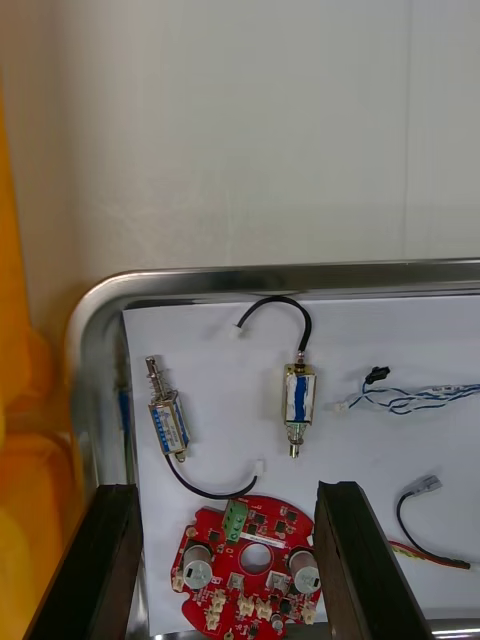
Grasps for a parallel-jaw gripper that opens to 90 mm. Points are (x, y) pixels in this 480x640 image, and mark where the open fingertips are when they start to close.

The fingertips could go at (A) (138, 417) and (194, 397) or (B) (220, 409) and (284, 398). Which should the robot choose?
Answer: A

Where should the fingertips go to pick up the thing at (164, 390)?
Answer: [[133, 408], [197, 392]]

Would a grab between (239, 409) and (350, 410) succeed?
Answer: Yes

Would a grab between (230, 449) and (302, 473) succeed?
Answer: No

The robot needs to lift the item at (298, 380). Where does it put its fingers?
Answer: [[262, 408], [328, 409]]

